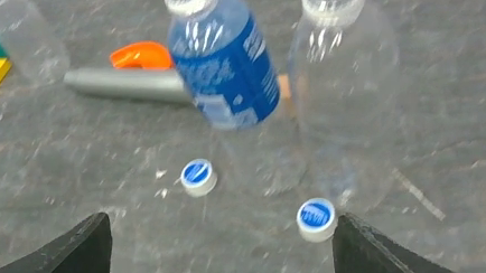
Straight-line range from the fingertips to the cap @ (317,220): 24.0 cm.
